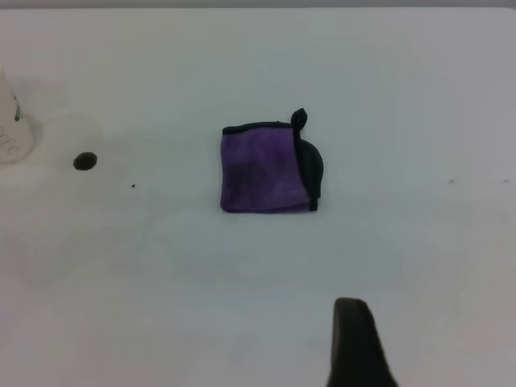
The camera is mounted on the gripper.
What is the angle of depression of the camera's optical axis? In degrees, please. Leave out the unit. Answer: 57
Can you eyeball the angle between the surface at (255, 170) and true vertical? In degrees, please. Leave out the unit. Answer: 84
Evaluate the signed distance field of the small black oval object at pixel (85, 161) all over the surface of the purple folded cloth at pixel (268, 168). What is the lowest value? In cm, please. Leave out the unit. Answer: 15.4
